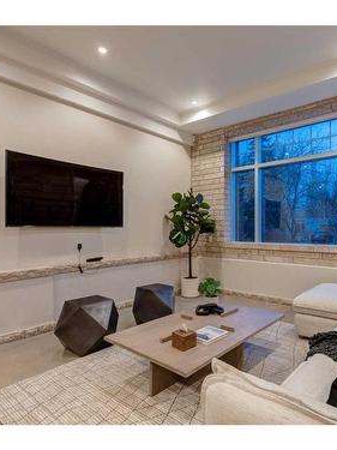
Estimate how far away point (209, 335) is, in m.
2.07
